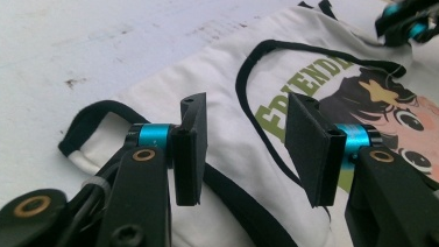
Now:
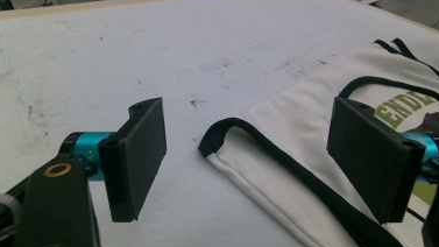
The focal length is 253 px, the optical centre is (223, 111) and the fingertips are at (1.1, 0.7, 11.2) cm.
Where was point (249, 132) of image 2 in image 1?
[125, 117]
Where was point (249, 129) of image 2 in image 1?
[125, 114]
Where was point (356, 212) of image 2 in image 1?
[250, 199]
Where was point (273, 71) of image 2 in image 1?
[183, 38]
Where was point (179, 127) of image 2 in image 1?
[43, 117]
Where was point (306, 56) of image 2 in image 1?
[226, 19]
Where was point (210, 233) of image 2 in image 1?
out of view
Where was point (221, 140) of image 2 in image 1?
[88, 132]
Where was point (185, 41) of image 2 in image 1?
[76, 3]
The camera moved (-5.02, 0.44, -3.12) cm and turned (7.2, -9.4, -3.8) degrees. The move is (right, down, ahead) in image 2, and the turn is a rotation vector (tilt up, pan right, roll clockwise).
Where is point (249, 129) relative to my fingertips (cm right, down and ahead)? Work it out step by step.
Same point in image 1: (125, 114)
Lens distortion: small
Without the rotation = (125, 114) rotated by (-7.2, 9.4, 3.8) degrees = (169, 140)
Shift in x = 169 - 249 = -80 px
Pixels from centre = 169 - 223 = -54 px
Depth = (focal length × move right - pixels from centre × move ahead) / shift = (253 × (-5.02) - (-54) × (-3.12)) / (-80) = (-1270.06 - 168.48) / (-80) = -1438.54 / (-80) = 18.0 cm
Right of the camera = (x - centre x) × depth / focal length = (249 - 223) × 18.0 / 253 = 1.8 cm
Down from the camera = (y - centre y) × depth / focal length = (129 - 111) × 18.0 / 253 = 1.3 cm
Offset = (right, down, depth) - fingertips = (1.8, 1.3, 18.0) - (1.1, 0.7, 11.2) = (0.7, 0.6, 6.8) cm
Would the fingertips close on that exact spot? no
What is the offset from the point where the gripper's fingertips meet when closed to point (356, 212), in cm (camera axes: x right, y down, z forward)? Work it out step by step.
Same point in image 1: (250, 199)
Lens distortion: small
Without the rotation = (250, 199) rotated by (-7.2, 9.4, 3.8) degrees = (288, 243)
Shift in x = 288 - 356 = -68 px
Pixels from centre = 288 - 223 = 65 px
Depth = (focal length × move right - pixels from centre × move ahead) / shift = (253 × (-5.02) - 65 × (-3.12)) / (-68) = (-1270.06 - (-202.8)) / (-68) = -1067.26 / (-68) = 15.7 cm
Right of the camera ≈ 8.4 cm
Down from the camera ≈ 6.4 cm
Offset = (right, down, depth) - fingertips = (8.4, 6.4, 15.7) - (1.1, 0.7, 11.2) = (7.3, 5.7, 4.5) cm
Would the fingertips close on that exact spot? no
